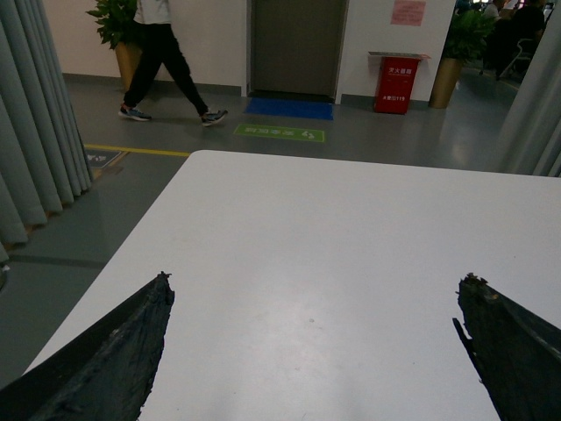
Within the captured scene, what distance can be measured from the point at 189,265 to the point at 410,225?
0.331m

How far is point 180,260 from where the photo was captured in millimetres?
433

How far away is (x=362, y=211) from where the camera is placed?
56.4 centimetres

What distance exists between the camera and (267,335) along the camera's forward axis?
33.6cm

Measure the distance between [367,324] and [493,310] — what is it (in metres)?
0.286

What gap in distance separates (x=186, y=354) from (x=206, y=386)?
3.8 cm

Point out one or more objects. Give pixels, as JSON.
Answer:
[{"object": "walking person", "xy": [162, 57]}]

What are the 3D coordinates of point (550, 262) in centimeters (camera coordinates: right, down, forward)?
(36.6, 6.3, 47.1)

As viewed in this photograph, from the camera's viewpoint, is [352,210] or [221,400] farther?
[352,210]

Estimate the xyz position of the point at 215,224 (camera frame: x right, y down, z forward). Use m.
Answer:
(-0.095, 0.012, 0.513)

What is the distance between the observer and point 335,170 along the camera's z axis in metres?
0.693

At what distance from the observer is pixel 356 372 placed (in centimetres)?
30.4

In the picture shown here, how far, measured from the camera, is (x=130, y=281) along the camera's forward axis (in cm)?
39.6

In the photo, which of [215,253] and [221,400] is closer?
[221,400]

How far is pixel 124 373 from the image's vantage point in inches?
2.94

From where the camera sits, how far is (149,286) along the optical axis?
0.298ft

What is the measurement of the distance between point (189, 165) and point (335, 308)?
0.441m

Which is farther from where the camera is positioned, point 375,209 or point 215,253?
point 375,209
